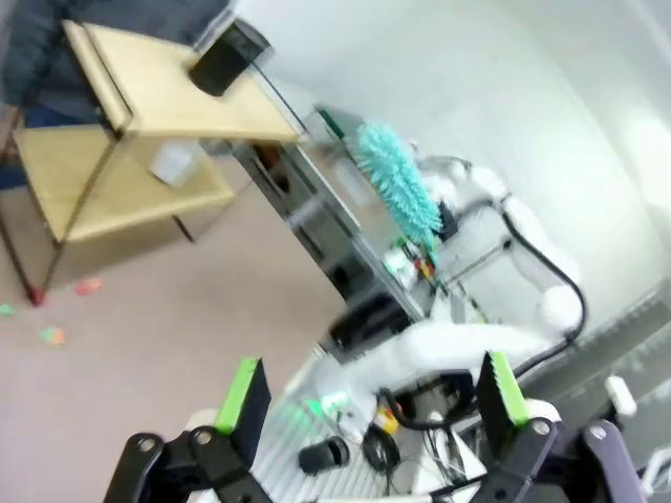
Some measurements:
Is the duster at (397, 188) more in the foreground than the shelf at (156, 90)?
No

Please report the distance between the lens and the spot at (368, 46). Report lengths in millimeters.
3164

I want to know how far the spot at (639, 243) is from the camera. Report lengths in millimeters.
2747

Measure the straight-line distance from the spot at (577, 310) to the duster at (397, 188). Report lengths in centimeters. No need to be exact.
52

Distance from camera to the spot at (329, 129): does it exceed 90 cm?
Yes

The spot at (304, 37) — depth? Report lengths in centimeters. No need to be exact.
255

